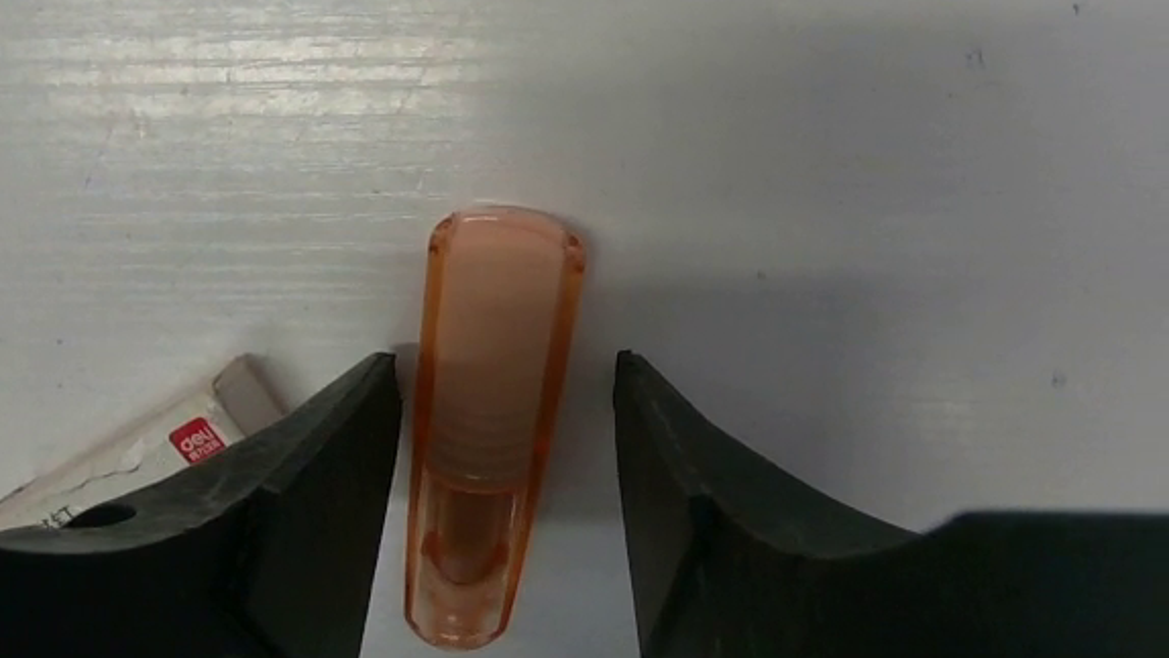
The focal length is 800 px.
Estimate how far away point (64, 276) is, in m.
0.148
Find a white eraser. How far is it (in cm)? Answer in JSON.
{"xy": [141, 453], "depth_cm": 13.9}
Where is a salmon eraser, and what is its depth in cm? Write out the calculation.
Pixel: (487, 422)
Opposite edges: (451, 648), (514, 208)
Size in pixels = sqrt((514 - 451)^2 + (648 - 208)^2) = 444 px
Physical size ≈ 8.4 cm
Distance from the camera = focal length * physical size / size in pixels = 800 * 8.4 / 444 = 15.1 cm
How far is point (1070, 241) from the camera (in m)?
0.143
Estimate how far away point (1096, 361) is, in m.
0.148
